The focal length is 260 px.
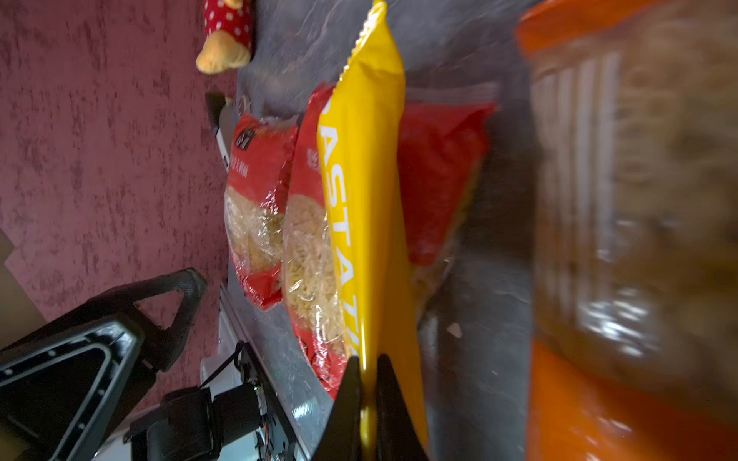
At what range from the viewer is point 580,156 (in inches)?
3.39

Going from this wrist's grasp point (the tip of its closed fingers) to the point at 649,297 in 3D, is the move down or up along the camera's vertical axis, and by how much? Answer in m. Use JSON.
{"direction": "up", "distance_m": 0.030}

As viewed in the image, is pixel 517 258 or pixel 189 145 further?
pixel 189 145

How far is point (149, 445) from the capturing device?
30.0 centimetres

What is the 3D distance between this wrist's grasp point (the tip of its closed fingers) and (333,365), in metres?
0.12

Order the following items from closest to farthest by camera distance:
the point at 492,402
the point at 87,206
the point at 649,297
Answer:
the point at 649,297 → the point at 492,402 → the point at 87,206

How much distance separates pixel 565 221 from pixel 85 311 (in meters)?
0.27

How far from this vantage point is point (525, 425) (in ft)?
0.43

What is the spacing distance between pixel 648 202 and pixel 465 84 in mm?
105

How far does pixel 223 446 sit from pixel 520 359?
1.277 feet

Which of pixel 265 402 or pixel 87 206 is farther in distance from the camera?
pixel 87 206

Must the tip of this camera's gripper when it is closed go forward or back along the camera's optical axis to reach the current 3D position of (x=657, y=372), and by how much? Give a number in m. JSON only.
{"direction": "back", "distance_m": 0.019}

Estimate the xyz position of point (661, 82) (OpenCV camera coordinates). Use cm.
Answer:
(8.2, -3.7, 7.1)

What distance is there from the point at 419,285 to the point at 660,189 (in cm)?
10.3

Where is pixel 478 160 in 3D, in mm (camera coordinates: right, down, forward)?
(55, -29, 126)

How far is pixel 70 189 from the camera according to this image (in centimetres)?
42.8

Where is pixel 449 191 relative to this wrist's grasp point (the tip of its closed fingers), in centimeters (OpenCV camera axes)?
(4.3, -6.6, 3.5)

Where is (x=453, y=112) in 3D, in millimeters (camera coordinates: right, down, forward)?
(44, -52, 128)

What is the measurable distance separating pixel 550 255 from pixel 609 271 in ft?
0.06

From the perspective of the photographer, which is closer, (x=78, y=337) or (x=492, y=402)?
(x=78, y=337)

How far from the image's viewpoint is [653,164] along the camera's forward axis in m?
0.07

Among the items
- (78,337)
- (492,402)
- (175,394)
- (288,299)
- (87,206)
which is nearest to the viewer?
(78,337)

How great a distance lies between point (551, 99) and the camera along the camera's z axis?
94 millimetres

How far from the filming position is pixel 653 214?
74 mm

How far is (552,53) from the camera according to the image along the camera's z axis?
9.5 centimetres

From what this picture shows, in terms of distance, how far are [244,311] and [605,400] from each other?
0.51m

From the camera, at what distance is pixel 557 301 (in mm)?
97
